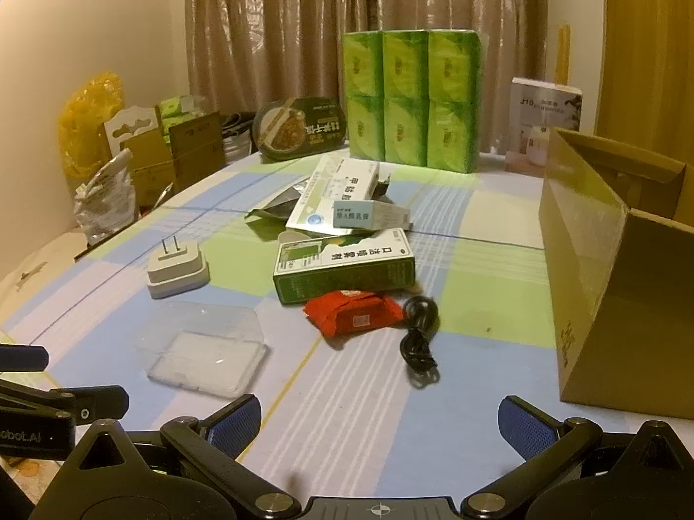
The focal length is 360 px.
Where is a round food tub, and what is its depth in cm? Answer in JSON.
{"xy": [299, 129], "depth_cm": 66.4}
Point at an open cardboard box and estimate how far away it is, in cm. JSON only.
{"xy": [643, 291], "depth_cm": 14.9}
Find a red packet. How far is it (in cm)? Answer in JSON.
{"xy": [354, 312], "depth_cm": 25.7}
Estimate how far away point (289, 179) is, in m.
0.580
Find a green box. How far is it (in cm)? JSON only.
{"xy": [345, 272], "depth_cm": 28.4}
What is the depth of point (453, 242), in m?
0.389
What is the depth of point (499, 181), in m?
0.567
